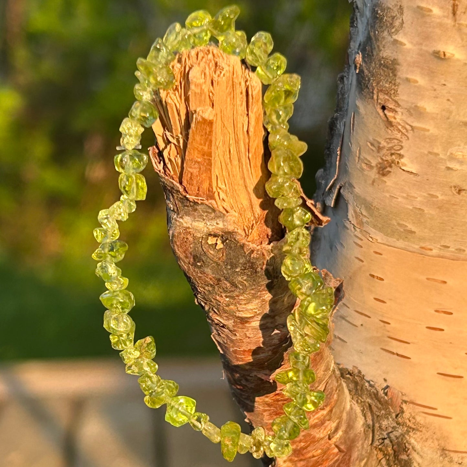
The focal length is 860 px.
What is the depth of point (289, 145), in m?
0.144
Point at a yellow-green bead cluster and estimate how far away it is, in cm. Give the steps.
Pixel: (275, 188)
Edge pixels: (200, 11), (233, 459)
Apparent size = sqrt((233 - 200)^2 + (459 - 11)^2) = 449 px
True size ≈ 7.7 cm
Distance = focal length * true size / apparent size = 860 * 7.7 / 449 = 14.7 cm
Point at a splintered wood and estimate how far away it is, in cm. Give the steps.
Pixel: (216, 137)
Edge pixels: (192, 49), (248, 240)
Apparent size = sqrt((248 - 192)^2 + (240 - 49)^2) = 199 px
True size ≈ 3.3 cm
Distance = focal length * true size / apparent size = 860 * 3.3 / 199 = 14.3 cm
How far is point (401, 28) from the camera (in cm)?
14.4
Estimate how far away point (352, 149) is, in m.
0.158
